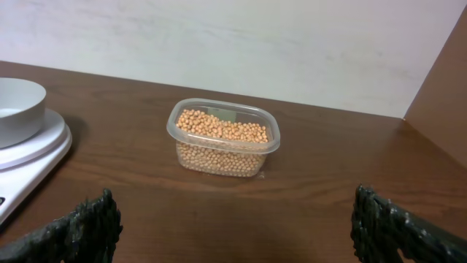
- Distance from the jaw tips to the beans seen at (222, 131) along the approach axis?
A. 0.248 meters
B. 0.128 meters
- A. 0.248 meters
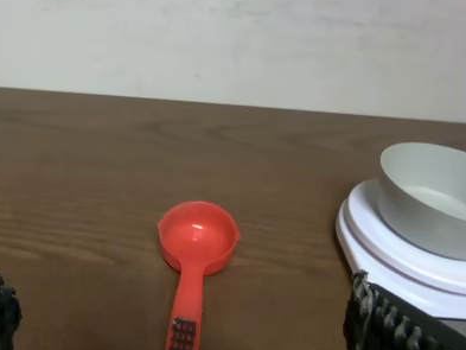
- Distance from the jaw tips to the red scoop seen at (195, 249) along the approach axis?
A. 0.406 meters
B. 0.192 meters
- B. 0.192 meters
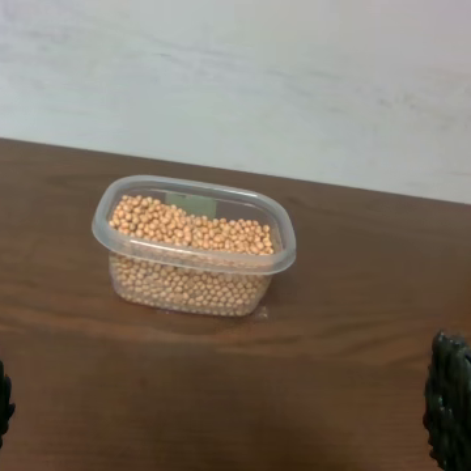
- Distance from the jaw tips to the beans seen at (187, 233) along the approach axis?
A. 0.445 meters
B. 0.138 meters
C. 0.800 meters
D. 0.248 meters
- D. 0.248 meters
